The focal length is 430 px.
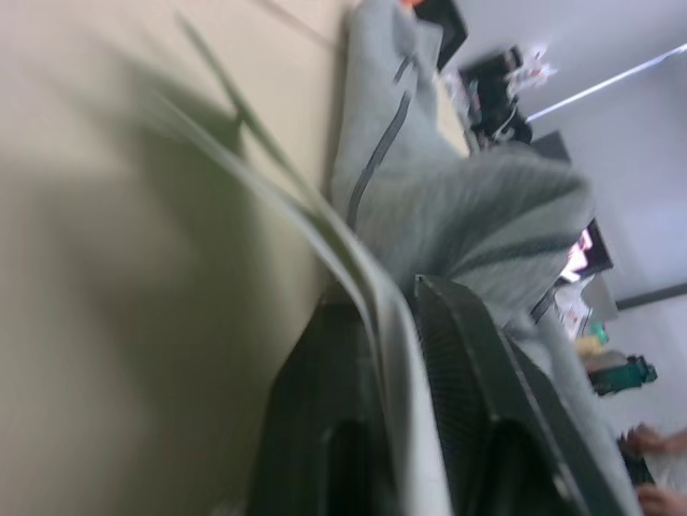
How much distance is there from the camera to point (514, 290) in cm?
10.4

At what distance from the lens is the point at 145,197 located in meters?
0.08

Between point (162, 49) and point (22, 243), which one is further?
point (162, 49)

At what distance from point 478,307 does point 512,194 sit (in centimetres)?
4.5

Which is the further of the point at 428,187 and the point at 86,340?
the point at 428,187

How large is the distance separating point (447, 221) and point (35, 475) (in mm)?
92

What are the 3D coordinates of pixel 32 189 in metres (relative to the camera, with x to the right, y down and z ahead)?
(-0.047, -0.011, 0.064)

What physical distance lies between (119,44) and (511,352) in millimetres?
94

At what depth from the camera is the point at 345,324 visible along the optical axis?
0.07 meters

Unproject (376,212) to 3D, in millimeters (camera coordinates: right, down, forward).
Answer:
(8, -12, 109)

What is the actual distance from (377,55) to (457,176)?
117 millimetres

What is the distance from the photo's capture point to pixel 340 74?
0.19 metres

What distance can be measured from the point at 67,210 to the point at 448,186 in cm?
8.2

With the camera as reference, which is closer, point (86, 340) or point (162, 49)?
point (86, 340)

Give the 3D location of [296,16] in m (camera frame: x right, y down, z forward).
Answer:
(-0.018, -0.095, 0.164)

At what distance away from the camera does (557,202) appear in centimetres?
10.4

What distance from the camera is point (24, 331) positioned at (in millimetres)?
57

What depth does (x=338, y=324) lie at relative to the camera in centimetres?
6.7

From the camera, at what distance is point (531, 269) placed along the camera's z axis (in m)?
0.10

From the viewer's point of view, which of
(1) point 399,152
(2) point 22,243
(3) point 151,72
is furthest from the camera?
(1) point 399,152

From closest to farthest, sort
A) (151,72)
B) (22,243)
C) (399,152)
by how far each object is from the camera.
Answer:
(22,243)
(151,72)
(399,152)

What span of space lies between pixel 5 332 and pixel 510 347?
0.236 ft

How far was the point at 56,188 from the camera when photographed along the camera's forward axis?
67 mm
